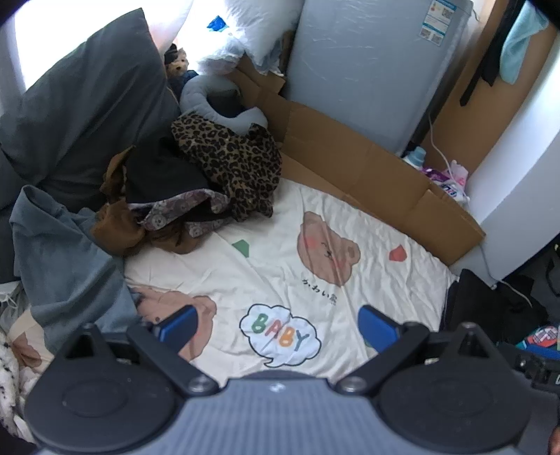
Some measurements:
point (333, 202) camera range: 76.8 centimetres
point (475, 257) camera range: 63.6 centimetres
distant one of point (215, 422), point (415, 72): Point (415, 72)
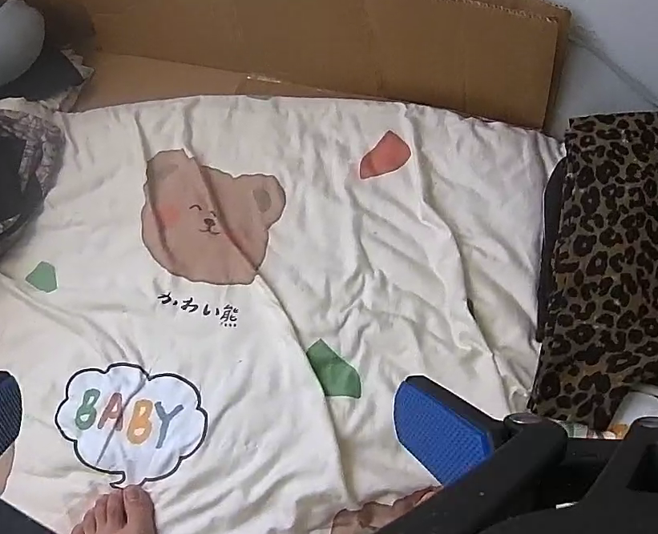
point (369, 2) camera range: 64.9 centimetres
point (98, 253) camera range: 70.9 centimetres
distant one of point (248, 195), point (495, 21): Point (248, 195)
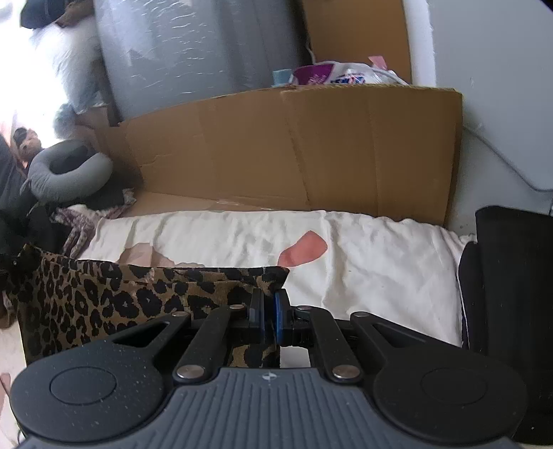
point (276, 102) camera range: 35.2 centimetres
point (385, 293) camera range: 26.6 centimetres
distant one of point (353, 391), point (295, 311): Point (295, 311)
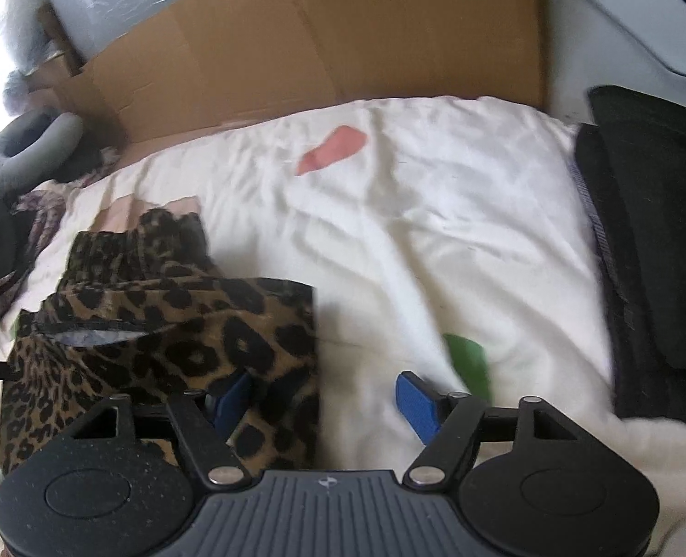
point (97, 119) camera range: 54.3 centimetres
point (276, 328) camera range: 16.5 centimetres
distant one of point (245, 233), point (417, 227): Point (245, 233)
